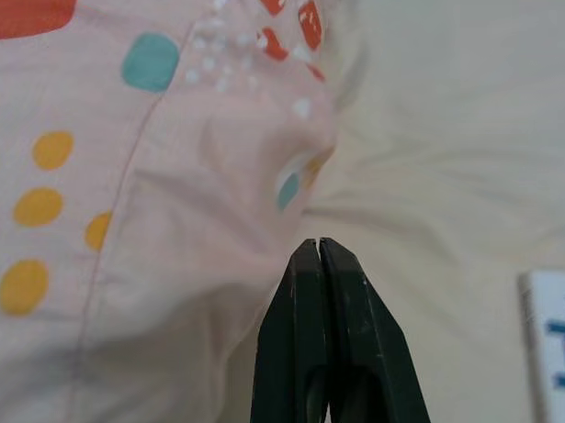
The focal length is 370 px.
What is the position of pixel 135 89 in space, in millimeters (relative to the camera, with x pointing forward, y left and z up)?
(143, 57, 48)

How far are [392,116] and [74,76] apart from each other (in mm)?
279

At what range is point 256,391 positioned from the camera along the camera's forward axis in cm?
6.4

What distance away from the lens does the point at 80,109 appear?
0.131m

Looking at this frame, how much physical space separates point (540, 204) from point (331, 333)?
0.280m

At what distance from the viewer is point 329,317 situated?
0.256 ft

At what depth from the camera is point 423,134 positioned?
330 millimetres

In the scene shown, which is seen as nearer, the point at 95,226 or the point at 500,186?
the point at 95,226

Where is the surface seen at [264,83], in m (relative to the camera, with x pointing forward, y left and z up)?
(0.185, 0.009, 0.064)

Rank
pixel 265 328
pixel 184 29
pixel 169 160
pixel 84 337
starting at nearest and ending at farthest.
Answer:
pixel 265 328 → pixel 84 337 → pixel 169 160 → pixel 184 29

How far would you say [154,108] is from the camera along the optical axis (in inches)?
5.57

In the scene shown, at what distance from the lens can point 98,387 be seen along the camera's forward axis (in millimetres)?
108

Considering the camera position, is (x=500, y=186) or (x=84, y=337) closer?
(x=84, y=337)

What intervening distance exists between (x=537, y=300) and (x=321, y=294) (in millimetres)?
219

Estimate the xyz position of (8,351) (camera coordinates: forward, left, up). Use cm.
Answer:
(9.7, 7.1, -3.6)

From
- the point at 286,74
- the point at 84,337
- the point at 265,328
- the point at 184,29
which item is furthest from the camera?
the point at 286,74

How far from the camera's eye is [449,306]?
24.2 cm

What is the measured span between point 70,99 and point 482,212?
27.5cm

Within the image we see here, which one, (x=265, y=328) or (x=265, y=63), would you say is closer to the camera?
(x=265, y=328)

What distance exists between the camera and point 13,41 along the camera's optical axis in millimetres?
141

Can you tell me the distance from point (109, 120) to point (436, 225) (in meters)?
0.232

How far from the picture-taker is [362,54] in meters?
0.402

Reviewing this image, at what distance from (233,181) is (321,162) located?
0.111m
